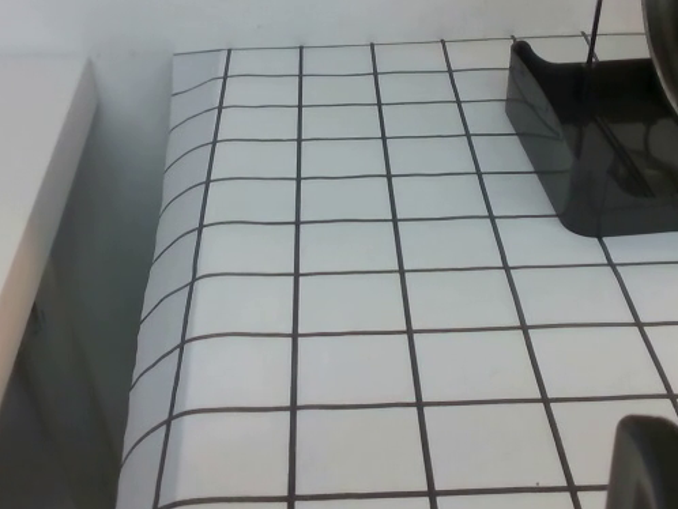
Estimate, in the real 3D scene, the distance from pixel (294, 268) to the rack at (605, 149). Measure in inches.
Straight line: 8.7 in.

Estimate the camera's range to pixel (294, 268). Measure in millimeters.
Around 423 mm.

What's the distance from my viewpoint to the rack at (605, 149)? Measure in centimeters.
Roughly 51.2 cm from the viewpoint.

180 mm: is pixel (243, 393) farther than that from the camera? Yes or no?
Yes.

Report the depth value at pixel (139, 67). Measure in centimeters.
About 62.7 cm.

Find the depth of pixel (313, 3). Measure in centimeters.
I'd estimate 60.2 cm.

